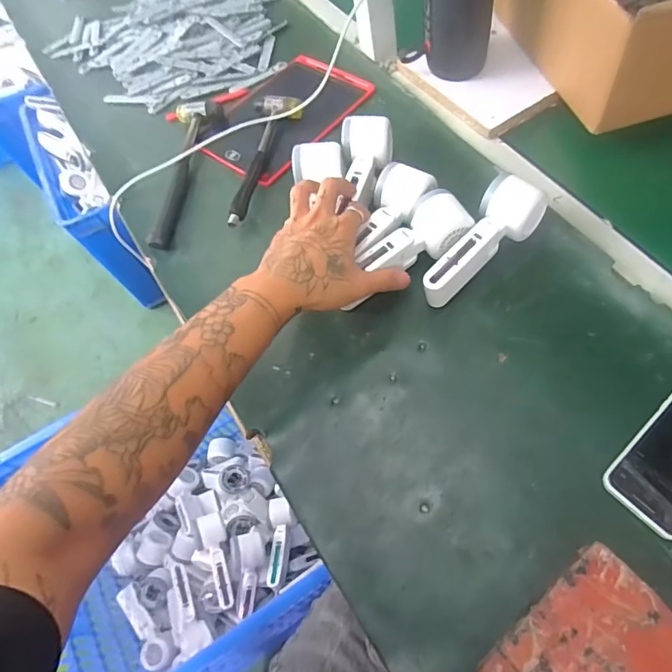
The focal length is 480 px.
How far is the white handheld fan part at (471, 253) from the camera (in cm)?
49.9
